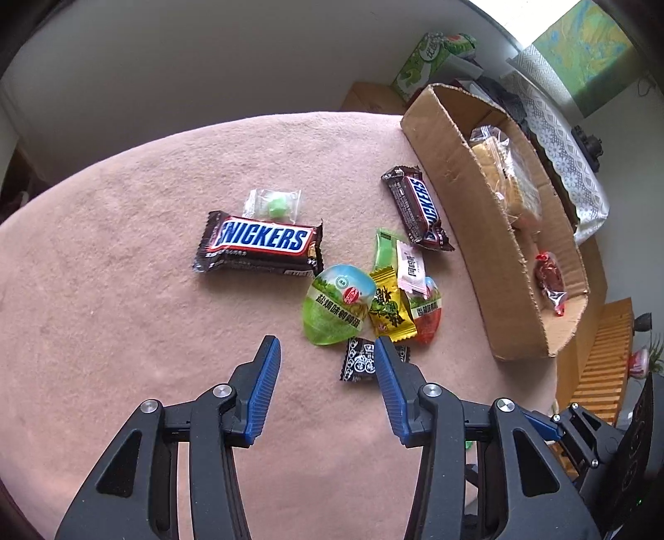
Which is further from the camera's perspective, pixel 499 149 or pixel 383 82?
pixel 383 82

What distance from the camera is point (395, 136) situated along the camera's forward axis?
0.22 metres

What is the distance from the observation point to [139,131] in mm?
455

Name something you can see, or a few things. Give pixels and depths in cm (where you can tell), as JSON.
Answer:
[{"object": "black candy", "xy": [361, 364], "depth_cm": 14.9}, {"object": "yellow candy", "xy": [388, 310], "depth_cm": 15.5}, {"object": "pink tablecloth", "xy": [104, 312]}, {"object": "green jelly cup", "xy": [336, 305], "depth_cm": 14.3}, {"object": "green carton", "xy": [428, 58]}]

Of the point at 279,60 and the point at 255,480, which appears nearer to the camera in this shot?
the point at 255,480

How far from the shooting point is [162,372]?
12.0 centimetres

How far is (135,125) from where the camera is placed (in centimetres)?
42.7

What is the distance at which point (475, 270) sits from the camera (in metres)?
0.19

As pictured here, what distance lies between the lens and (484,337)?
0.19 meters

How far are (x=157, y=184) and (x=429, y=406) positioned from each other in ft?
0.65

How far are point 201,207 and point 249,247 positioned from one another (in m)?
0.05

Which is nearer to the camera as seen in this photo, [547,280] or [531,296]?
[531,296]

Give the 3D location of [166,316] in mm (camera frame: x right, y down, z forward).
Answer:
(-95, 24, 128)

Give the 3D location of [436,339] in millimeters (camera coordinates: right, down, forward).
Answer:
(83, 48, 177)

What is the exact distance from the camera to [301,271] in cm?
14.9

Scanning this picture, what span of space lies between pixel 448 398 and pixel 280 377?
0.10m

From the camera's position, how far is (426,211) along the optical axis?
17.9 centimetres

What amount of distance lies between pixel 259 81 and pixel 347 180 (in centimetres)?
56.4
